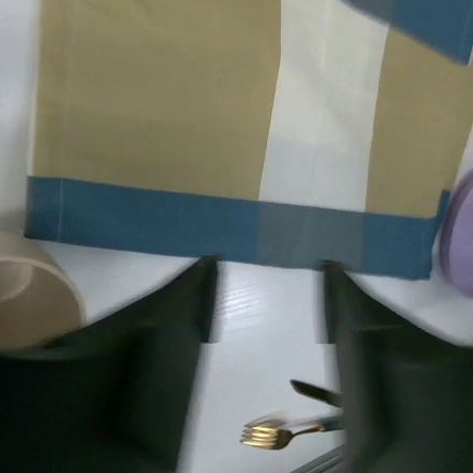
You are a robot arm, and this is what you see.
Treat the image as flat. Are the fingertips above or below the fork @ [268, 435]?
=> above
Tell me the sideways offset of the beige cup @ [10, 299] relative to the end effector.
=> left 0.181m
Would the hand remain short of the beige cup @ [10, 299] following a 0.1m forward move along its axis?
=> nope
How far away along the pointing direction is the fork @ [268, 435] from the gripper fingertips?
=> 0.028m
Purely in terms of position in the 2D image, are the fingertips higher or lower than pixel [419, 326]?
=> higher
